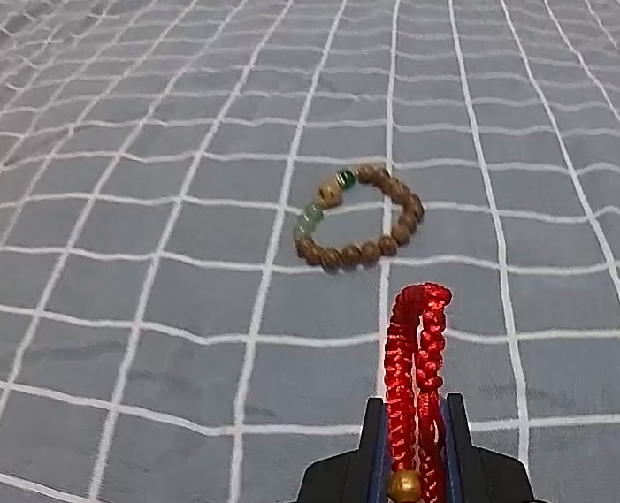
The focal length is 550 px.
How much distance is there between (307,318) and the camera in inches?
8.28

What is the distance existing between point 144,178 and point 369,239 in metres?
0.127

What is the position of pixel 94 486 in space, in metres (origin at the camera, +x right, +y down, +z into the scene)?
(-0.078, 0.078, 0.166)

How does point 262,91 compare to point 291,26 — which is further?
point 291,26

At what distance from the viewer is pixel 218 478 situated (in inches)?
6.72

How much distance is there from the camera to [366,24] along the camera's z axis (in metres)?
0.422

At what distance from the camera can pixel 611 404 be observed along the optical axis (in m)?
0.167

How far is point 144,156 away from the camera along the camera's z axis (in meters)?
0.293

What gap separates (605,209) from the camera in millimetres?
241

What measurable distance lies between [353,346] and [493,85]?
23.1 cm

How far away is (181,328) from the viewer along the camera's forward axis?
210 millimetres

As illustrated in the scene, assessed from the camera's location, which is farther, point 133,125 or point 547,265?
point 133,125

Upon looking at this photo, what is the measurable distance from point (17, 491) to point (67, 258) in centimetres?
11.2

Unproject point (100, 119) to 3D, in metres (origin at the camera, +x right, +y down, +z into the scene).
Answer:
(-0.140, -0.086, 0.333)

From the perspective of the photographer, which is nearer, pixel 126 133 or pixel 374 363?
pixel 374 363

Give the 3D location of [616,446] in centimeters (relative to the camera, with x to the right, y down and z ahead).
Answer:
(10.3, 6.7, 15.6)

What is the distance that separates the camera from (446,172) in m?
0.267

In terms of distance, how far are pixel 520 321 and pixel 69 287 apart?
0.628ft

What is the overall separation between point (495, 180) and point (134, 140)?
0.671 ft

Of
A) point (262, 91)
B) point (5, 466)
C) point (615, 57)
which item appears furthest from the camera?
point (615, 57)

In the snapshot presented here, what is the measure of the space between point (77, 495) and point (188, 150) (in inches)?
7.46

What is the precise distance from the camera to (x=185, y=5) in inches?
19.30

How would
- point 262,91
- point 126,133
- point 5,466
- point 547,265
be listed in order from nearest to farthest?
point 5,466 < point 547,265 < point 126,133 < point 262,91
